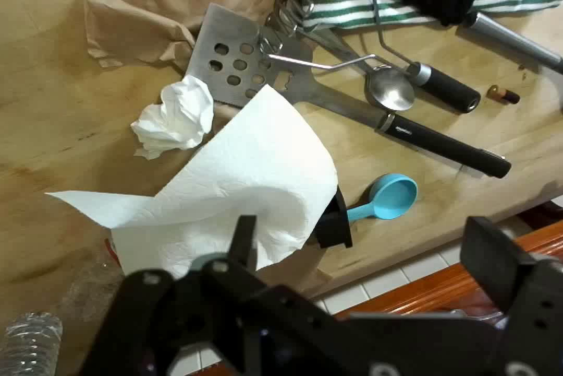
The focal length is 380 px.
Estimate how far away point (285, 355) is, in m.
0.09
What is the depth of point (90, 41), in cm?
33.0
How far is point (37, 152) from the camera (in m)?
0.38
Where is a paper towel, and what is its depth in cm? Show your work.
Location: (171, 127)
Edge pixels: (131, 127), (212, 105)
Size in the image = sqrt((212 - 131)**2 + (127 - 105)**2) = 84 px
Actual size ~ 8.3 cm
Distance from the camera = focal length * actual size / size in the image = 380 * 8.3 / 84 = 37.5 cm
